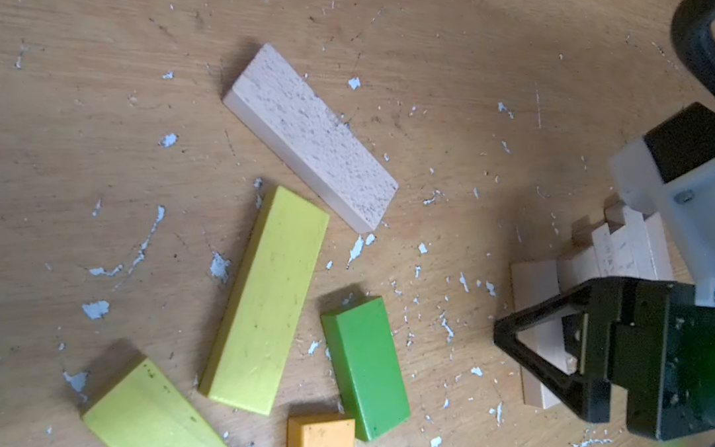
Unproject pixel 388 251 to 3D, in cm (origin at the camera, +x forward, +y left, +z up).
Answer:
(24.5, -1.6, -1.6)

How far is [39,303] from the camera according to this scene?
147mm

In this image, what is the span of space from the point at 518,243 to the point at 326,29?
178 millimetres

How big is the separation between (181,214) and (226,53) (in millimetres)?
72

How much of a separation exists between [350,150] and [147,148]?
0.301ft

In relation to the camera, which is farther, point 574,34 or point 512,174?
point 574,34

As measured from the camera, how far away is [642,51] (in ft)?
1.47

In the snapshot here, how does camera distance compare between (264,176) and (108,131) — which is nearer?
(108,131)

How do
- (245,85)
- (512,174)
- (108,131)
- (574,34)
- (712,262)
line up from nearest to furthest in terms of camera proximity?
(108,131), (245,85), (712,262), (512,174), (574,34)

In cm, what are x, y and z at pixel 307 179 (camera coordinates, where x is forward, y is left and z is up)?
(21.5, 2.5, 1.9)

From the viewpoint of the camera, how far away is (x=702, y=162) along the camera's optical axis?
0.21 m

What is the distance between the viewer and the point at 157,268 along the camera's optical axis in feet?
0.57

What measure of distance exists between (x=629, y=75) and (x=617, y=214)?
12.9 centimetres

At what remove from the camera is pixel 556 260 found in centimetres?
33.0

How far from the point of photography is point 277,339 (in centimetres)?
18.5

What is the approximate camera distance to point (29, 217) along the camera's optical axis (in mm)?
149

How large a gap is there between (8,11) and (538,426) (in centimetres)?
35.0

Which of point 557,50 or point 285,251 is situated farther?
point 557,50

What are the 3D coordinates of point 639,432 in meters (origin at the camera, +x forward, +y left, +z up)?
(0.198, -0.124, -0.087)

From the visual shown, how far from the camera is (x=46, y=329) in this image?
0.482ft

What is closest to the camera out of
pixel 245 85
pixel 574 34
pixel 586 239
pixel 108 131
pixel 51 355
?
pixel 51 355

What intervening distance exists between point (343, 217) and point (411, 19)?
0.12 metres

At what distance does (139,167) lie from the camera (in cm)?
17.4
